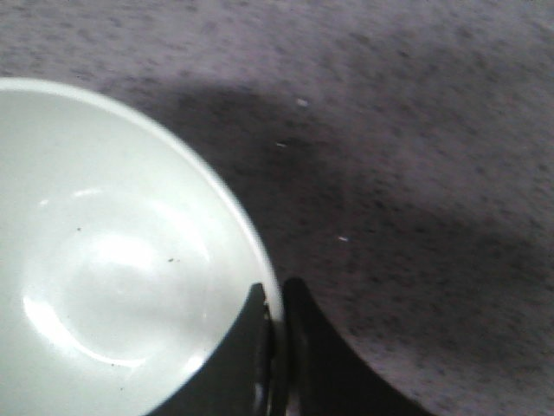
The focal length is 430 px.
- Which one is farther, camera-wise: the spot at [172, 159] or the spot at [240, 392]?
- the spot at [172, 159]
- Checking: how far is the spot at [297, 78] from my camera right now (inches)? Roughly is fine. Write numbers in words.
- seven inches
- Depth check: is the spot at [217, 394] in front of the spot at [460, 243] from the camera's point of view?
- yes
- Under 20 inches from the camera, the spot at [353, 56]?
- yes
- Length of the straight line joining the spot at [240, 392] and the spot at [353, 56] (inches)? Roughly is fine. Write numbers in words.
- six inches
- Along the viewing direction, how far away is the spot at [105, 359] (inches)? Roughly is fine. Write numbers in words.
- six inches
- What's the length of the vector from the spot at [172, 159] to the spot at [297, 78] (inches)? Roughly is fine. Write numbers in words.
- three inches
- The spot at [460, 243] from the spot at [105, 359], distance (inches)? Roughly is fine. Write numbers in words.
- six inches
